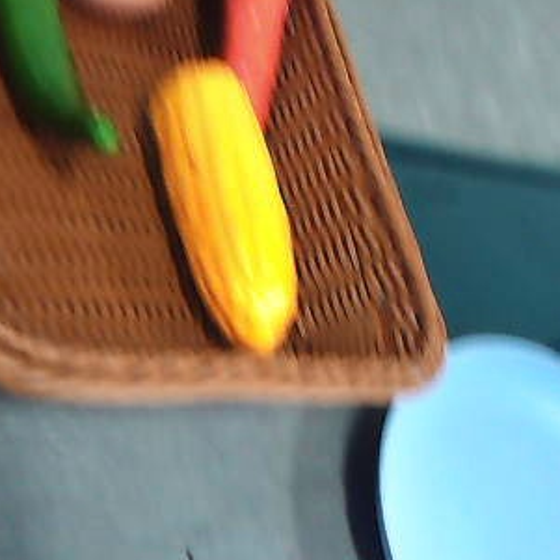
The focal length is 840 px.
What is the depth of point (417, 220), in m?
0.47
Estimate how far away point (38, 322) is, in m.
0.31
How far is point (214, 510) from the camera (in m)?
0.33
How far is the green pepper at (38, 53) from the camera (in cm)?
34.5
